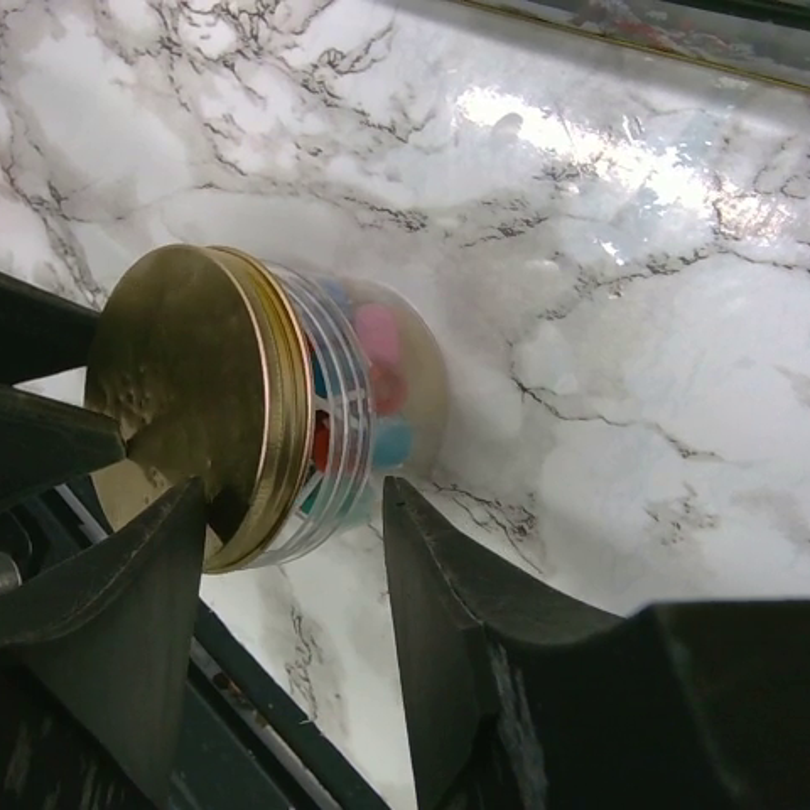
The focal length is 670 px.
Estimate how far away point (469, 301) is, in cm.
19.4
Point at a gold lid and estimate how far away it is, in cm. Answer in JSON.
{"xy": [198, 363], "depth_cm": 15.4}
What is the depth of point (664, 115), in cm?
16.1
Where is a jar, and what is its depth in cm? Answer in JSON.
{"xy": [287, 387], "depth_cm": 14.3}
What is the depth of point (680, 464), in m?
0.17
